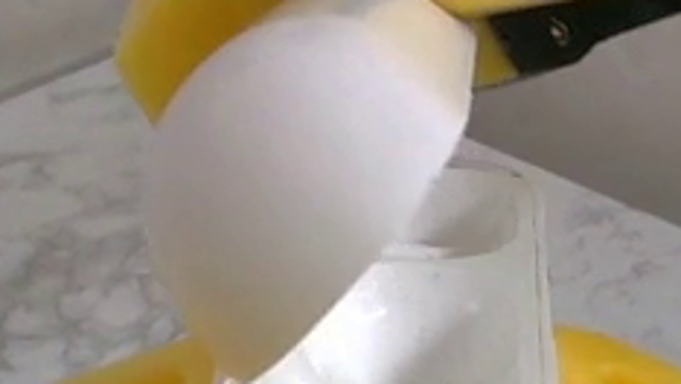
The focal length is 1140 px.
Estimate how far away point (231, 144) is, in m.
0.07
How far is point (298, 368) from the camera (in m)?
0.07
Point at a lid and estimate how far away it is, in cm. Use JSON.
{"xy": [301, 152], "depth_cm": 6.7}
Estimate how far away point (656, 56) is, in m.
0.78
